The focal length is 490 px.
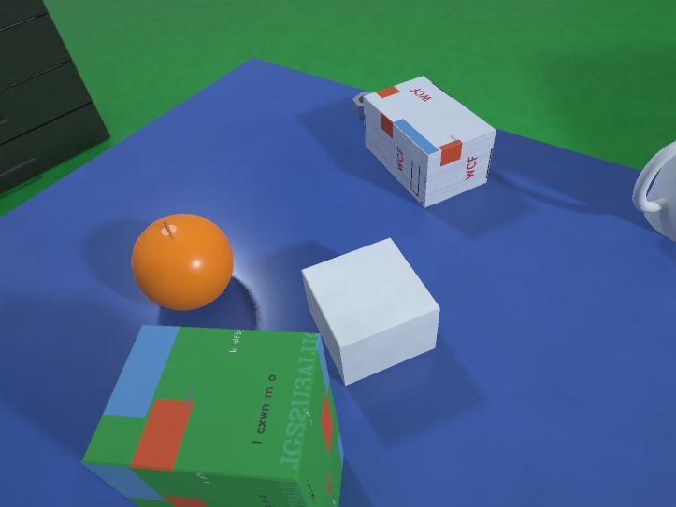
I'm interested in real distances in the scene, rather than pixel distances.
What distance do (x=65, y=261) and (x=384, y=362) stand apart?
33.5cm

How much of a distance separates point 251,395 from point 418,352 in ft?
0.659

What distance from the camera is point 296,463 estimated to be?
18.5 centimetres

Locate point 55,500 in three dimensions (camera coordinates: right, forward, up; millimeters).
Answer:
(-192, 331, -168)

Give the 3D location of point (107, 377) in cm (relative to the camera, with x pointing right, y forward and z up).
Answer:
(-18.5, 39.3, -10.0)

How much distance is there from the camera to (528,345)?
38.2cm

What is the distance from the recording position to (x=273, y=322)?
41.6 cm

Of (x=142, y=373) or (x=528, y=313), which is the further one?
(x=528, y=313)

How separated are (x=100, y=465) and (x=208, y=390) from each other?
49 mm

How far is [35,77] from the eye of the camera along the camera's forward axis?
4.894 feet

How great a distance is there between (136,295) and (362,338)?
23.3 centimetres

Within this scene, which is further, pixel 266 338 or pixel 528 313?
pixel 528 313

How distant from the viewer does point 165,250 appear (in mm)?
381

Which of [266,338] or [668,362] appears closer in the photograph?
[266,338]

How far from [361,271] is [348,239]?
0.105m

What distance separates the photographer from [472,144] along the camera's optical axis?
465 mm

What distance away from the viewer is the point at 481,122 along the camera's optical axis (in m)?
0.476

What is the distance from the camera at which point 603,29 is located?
6.573 feet

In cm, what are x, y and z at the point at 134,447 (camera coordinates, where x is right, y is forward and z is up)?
(-8.1, 19.5, -7.8)

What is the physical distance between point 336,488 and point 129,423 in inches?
5.83

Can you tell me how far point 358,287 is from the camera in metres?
0.365
